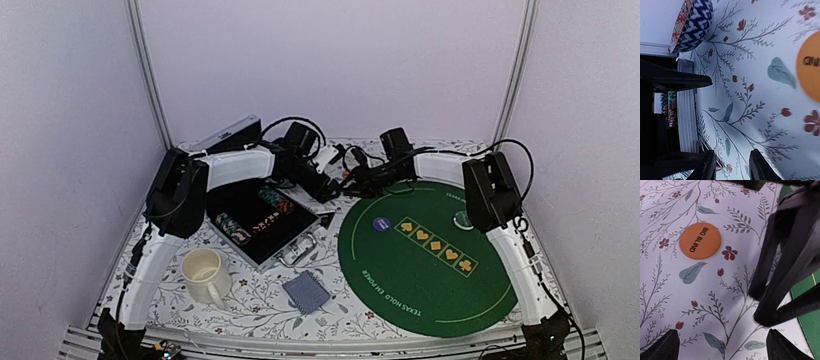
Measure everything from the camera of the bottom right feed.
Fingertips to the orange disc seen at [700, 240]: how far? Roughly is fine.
About 0.10 m.
